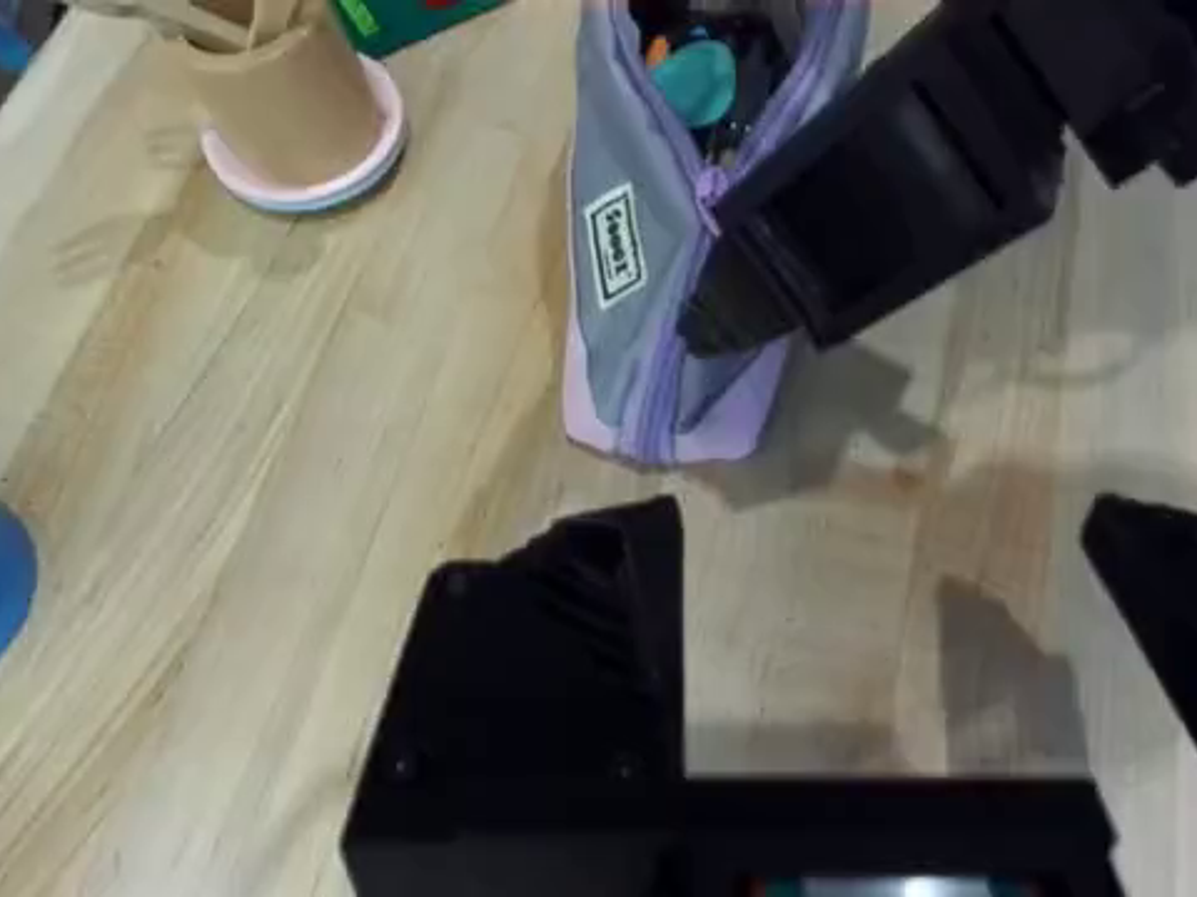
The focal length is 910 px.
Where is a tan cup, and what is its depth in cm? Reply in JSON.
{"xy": [283, 90], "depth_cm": 31.7}
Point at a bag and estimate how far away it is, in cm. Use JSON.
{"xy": [667, 407], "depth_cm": 28.5}
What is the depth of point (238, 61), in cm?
30.6
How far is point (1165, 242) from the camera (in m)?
0.36
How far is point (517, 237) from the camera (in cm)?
36.3
